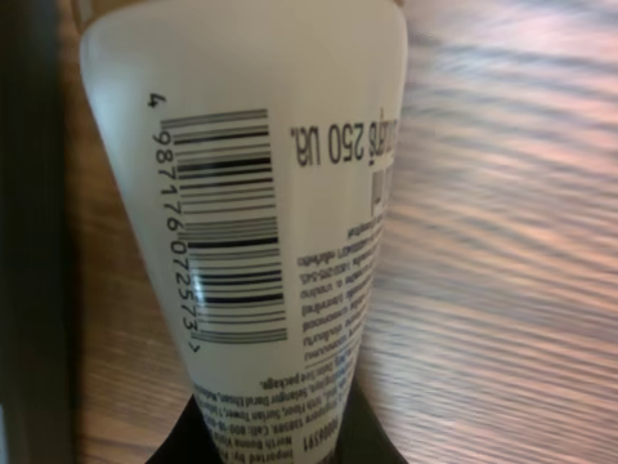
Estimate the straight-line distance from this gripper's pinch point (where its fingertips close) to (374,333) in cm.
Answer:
4.7

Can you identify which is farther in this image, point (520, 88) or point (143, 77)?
point (520, 88)

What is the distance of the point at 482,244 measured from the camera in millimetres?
118

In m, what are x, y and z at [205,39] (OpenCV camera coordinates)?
(-0.013, -0.025, 0.053)

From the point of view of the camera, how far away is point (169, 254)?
6.3 centimetres

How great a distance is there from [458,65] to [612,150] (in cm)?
4.2

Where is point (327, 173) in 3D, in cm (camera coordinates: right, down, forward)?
(0.3, -0.9, 6.1)

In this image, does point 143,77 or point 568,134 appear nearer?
point 143,77

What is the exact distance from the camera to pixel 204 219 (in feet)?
0.195

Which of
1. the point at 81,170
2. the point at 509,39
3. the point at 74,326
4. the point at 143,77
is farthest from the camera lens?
the point at 74,326

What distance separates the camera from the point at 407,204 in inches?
4.58

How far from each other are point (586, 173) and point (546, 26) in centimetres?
3.6

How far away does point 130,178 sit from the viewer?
6.0 cm

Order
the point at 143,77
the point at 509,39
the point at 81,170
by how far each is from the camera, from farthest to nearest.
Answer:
the point at 81,170 → the point at 509,39 → the point at 143,77

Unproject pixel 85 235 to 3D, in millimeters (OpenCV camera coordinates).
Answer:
(-74, 1, 132)

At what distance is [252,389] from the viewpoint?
0.222ft

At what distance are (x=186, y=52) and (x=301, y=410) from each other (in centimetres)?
5.9

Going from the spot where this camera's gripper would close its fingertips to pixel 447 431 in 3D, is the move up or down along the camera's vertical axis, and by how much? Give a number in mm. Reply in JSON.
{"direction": "down", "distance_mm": 31}

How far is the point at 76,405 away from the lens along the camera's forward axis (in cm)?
16.1

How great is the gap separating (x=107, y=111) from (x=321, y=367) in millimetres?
53

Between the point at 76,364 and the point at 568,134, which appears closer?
the point at 568,134

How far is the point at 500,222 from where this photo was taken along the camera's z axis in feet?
0.377

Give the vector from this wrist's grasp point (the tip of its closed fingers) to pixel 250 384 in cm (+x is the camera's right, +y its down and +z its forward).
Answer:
(0.0, -0.9, -2.7)

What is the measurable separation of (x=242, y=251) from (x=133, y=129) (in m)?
0.023

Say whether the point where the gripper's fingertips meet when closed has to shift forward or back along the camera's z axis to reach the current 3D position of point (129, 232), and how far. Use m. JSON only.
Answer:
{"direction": "forward", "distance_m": 0.035}

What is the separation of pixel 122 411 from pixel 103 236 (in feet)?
0.246

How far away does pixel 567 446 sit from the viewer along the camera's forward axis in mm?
137
